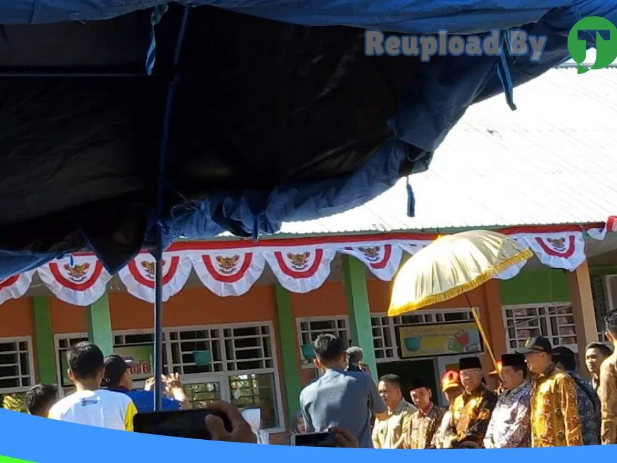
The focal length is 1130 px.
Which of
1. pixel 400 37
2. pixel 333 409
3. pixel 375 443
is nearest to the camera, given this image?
pixel 400 37

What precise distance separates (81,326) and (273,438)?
9.36 feet

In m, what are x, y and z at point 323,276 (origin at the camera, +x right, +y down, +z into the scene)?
(0.17, 0.50, 12.48)

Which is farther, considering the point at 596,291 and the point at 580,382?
the point at 596,291

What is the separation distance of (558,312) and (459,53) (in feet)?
44.0

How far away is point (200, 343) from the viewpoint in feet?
48.7

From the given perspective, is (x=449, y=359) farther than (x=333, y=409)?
Yes

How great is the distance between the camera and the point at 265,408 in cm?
1502

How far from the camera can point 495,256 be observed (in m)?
9.61

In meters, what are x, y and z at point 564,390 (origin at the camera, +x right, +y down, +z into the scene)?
(1.30, 0.81, 5.73)

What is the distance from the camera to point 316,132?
4992 mm

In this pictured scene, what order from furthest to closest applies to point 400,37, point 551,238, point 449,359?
1. point 449,359
2. point 551,238
3. point 400,37

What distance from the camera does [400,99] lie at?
4.41m

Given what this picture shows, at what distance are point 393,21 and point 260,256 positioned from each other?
9.22m

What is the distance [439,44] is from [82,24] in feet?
4.66

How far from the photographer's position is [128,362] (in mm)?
6712

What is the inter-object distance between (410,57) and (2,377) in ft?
35.5

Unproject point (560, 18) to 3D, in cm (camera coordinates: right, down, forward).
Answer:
(72, -61, 324)

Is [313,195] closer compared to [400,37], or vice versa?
[400,37]

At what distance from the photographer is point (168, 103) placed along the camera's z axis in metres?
4.97

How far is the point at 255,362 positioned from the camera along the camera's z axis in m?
15.1

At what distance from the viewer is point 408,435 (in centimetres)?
757

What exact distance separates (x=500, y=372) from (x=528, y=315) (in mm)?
10466
